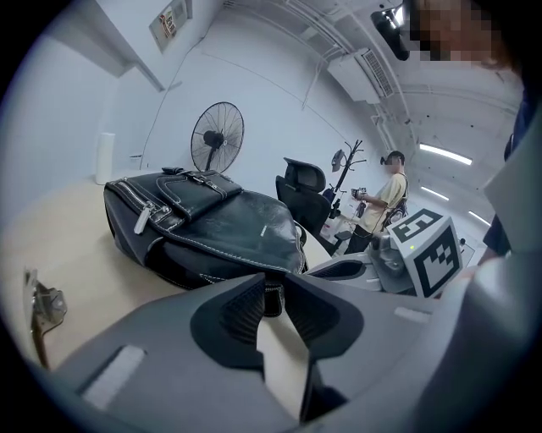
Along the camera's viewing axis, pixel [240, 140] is 133.2 centimeters out.
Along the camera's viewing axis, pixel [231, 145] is 131.0 centimeters out.
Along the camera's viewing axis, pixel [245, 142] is 149.6 centimeters out.
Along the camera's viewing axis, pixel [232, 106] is 107.5 centimeters out.
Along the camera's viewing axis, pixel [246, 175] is 167.3 centimeters out.
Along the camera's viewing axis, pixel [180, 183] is 16.9 centimeters out.
